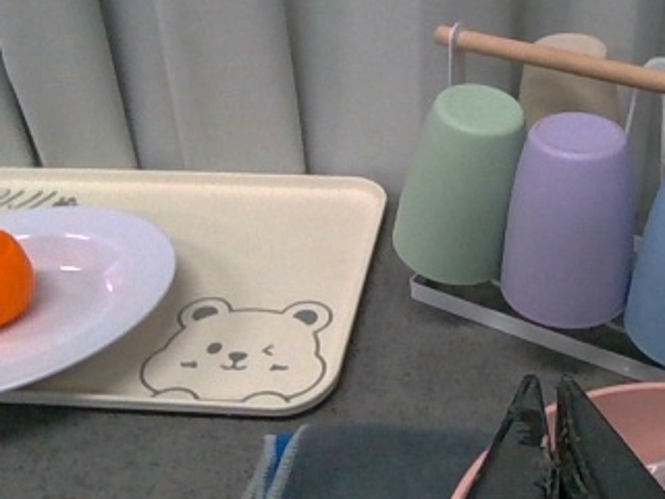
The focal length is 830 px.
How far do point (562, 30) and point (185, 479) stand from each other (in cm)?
41.5

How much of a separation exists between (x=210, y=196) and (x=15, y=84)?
0.582ft

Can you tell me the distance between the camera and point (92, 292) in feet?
1.992

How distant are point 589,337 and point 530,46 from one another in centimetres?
19.1

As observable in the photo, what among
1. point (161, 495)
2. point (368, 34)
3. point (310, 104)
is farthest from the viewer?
point (310, 104)

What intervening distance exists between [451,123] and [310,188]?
0.884 ft

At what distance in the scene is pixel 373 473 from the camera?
43.8 cm

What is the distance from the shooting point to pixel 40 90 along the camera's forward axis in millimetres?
704

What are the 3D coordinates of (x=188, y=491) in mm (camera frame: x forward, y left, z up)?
(464, 75, -129)

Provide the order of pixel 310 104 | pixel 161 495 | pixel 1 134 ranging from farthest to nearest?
pixel 1 134, pixel 310 104, pixel 161 495

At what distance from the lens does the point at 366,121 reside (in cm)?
67.9

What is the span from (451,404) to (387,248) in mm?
173

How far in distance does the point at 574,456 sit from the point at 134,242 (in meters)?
0.563

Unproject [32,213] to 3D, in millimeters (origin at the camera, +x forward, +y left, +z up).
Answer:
(667, 225, 29)

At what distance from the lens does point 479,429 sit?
479mm

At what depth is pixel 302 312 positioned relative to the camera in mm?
579

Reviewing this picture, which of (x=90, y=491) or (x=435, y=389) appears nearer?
(x=90, y=491)

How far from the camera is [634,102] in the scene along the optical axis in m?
0.505

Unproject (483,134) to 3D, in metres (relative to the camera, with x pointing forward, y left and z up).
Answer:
(0.451, -0.084, 0.064)

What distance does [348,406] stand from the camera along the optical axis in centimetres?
50.7

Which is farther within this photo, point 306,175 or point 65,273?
point 306,175

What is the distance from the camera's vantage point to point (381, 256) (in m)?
0.632
